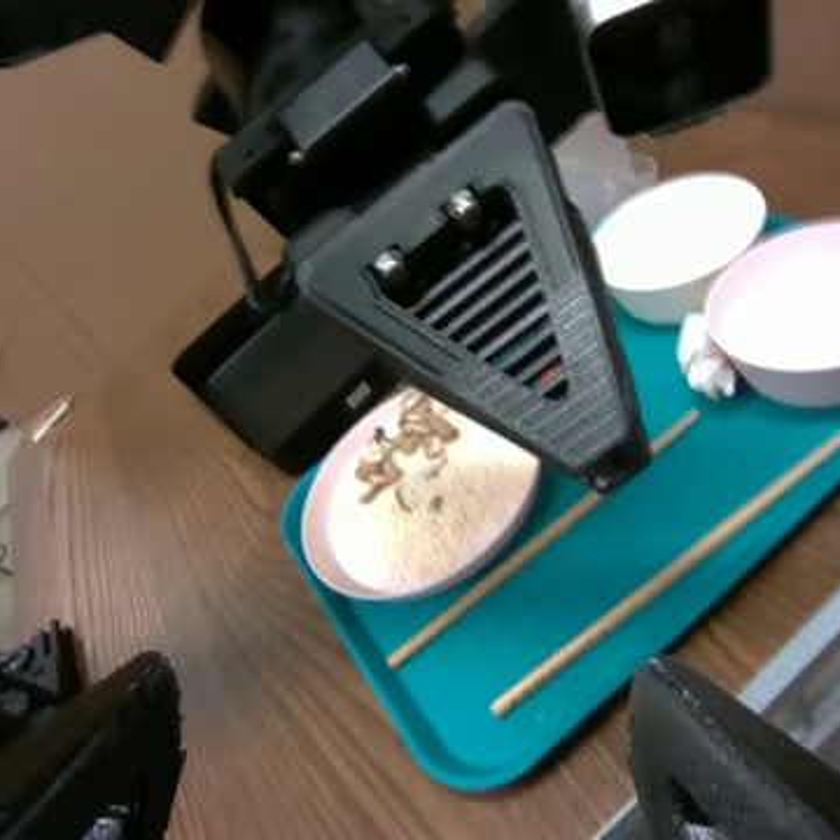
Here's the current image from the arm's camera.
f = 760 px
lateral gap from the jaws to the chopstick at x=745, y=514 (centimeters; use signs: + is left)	-18.0
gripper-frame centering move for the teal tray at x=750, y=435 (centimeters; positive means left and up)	(-19.8, -12.0)
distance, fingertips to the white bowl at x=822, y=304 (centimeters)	42.7
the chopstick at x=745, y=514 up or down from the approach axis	down
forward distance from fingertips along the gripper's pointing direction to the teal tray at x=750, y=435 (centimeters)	32.2
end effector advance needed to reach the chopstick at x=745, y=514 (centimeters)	27.3
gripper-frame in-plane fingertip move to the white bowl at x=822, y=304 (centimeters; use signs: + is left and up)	(-23.8, -5.0)
